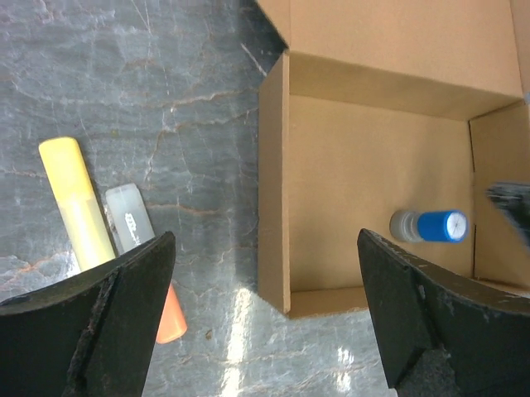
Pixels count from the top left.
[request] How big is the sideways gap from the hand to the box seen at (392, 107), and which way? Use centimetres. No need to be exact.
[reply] The left/right gap between the gripper fingers and the box seen at (392, 107) measures 13cm to the right.
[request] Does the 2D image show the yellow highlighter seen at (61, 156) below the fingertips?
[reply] No.
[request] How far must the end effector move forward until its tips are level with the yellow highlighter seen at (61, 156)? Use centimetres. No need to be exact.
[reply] The forward distance from the fingertips along the approach axis to the yellow highlighter seen at (61, 156) is 8cm.
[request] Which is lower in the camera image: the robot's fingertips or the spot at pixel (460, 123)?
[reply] The robot's fingertips are lower in the camera image.
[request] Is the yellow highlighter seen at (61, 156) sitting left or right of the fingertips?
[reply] In this image, the yellow highlighter seen at (61, 156) sits on the gripper's left.
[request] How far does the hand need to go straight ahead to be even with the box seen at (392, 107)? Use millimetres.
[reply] The gripper's remaining advance to be level with the box seen at (392, 107) is 199mm.
